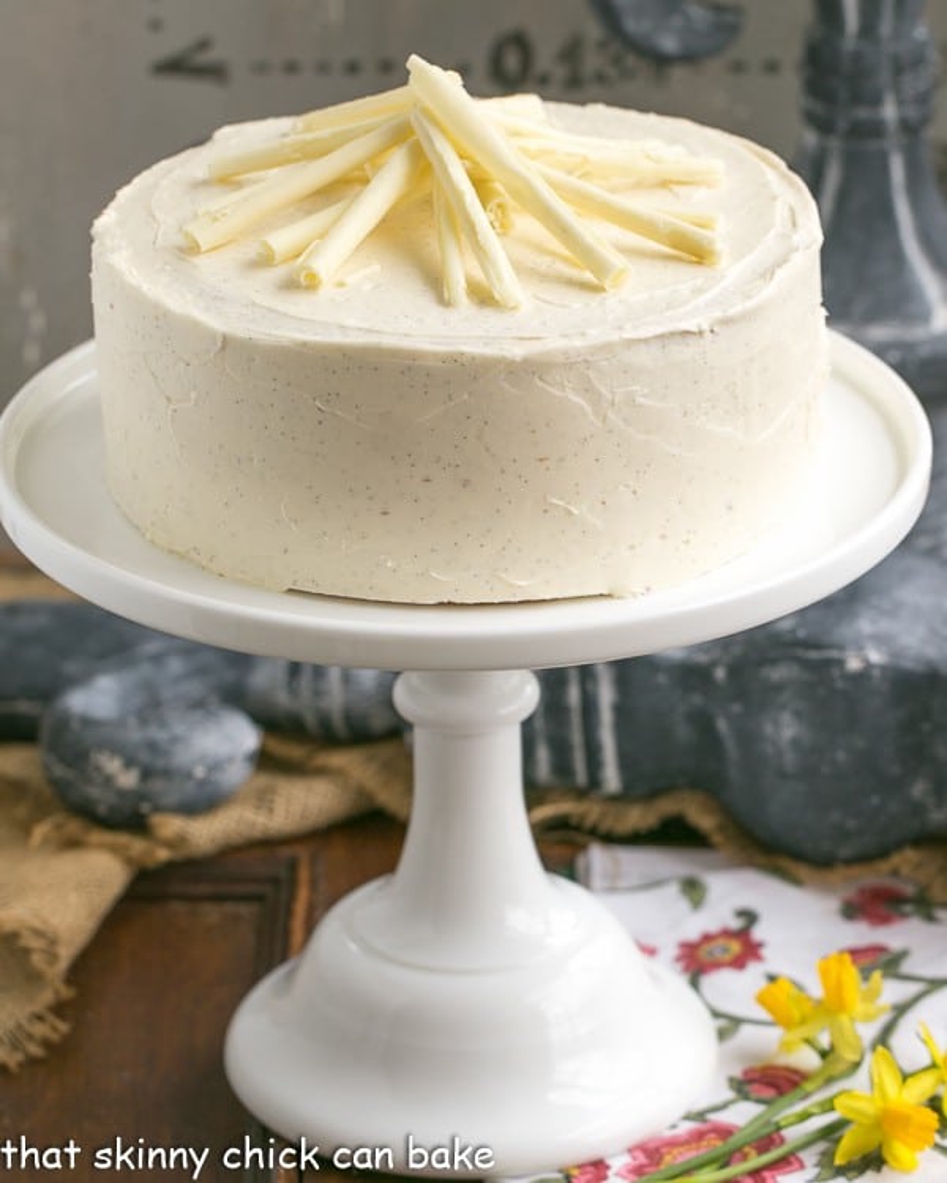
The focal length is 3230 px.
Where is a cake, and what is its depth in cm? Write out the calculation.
Pixel: (464, 363)
Edges: (104, 382), (824, 350)
Apparent size = sqrt((824 - 104)^2 + (382 - 350)^2) = 721 px
Real size ≈ 20.5 cm
Distance = focal length * real size / apparent size = 3230 * 20.5 / 721 = 91.8 cm
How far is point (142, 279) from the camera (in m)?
0.94
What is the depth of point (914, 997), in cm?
109.6
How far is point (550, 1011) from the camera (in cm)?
103.7
